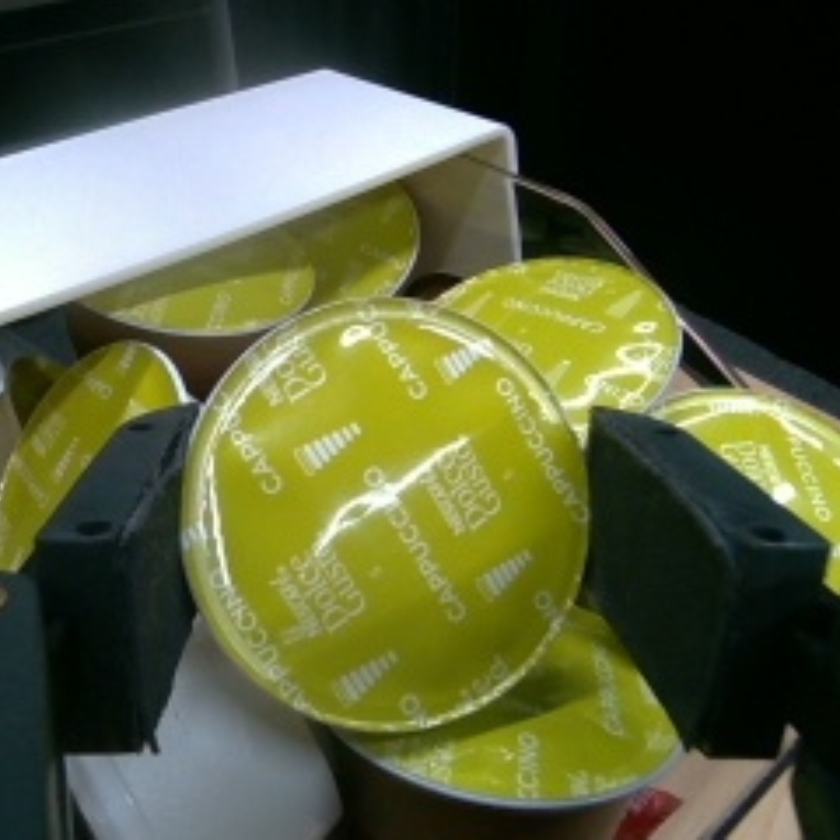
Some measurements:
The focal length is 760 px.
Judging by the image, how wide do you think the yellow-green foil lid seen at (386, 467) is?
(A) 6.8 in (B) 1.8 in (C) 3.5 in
(B)
